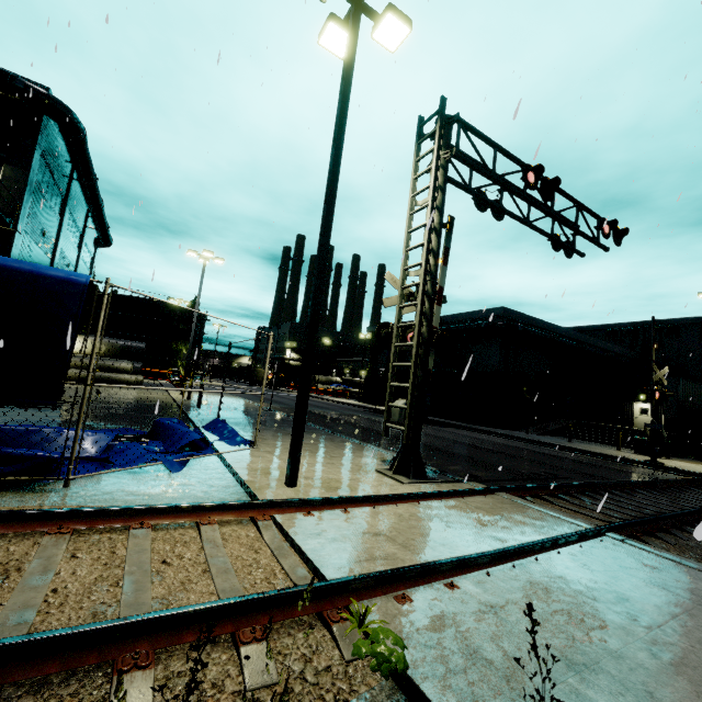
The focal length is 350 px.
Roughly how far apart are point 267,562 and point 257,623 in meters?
1.16

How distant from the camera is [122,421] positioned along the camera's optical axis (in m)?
11.5

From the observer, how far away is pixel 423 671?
2.42 metres

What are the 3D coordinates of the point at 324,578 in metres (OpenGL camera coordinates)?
(-0.27, -2.26, -3.48)

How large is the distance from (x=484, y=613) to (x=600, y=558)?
273 centimetres

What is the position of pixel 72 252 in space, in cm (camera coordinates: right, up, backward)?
(-2330, 822, -2941)

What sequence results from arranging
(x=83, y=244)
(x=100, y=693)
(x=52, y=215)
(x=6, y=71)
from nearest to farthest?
(x=100, y=693)
(x=6, y=71)
(x=52, y=215)
(x=83, y=244)

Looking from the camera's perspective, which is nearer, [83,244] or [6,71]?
[6,71]

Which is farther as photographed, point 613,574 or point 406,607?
point 613,574

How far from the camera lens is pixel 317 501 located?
527 centimetres

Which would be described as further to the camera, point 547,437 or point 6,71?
point 547,437

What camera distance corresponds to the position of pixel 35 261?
21.1 metres

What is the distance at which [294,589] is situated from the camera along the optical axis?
2.88 metres

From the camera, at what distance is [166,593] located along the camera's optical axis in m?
3.01

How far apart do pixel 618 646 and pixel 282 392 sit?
192 ft

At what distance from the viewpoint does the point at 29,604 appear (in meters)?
2.64

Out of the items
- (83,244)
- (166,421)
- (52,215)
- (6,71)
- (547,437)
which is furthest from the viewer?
(83,244)

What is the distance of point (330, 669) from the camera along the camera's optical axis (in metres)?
2.47

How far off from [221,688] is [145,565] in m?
1.65

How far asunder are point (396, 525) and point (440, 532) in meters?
0.62

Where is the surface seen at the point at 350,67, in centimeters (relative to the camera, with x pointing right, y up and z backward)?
(-1, 571, -706)

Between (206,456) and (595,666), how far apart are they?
7641 millimetres

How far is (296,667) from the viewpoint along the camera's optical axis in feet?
7.98
